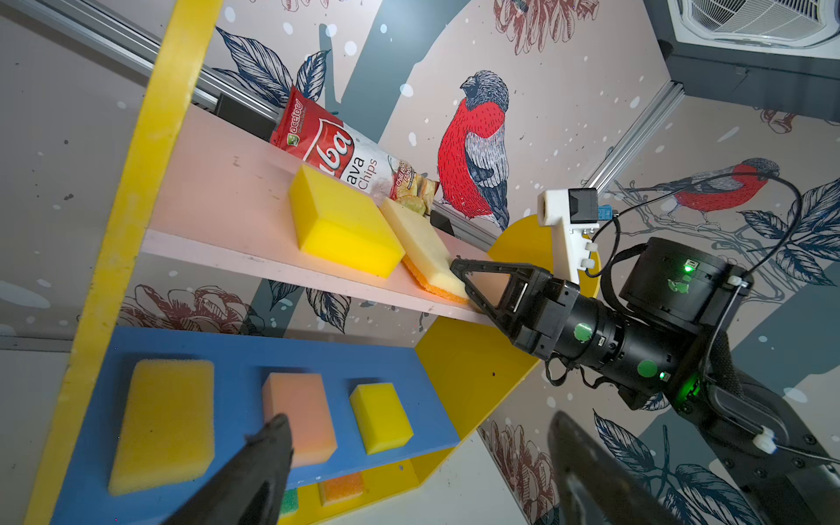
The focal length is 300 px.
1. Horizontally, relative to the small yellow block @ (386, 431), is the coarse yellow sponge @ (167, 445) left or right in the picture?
Left
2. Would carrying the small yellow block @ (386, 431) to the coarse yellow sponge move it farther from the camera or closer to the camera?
Closer
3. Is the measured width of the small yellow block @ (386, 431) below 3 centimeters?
No
